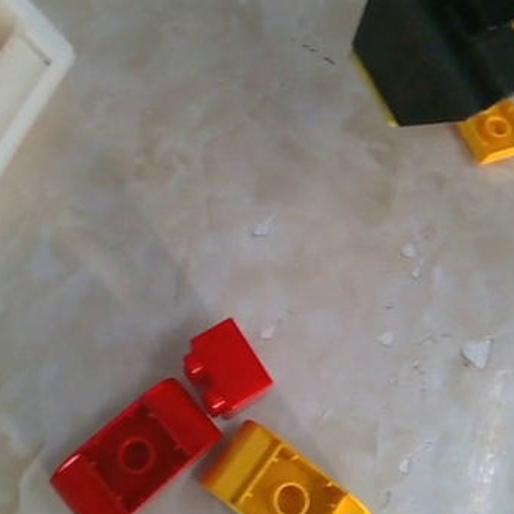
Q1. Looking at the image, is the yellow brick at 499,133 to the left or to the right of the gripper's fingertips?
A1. right

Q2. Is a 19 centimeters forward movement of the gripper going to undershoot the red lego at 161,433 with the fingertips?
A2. no

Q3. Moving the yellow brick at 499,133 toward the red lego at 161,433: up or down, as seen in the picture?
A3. down

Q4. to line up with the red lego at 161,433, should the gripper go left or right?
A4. left

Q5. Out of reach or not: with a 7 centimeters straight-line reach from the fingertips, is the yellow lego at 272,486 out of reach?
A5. yes

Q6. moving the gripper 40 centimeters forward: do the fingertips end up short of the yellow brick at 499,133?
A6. no

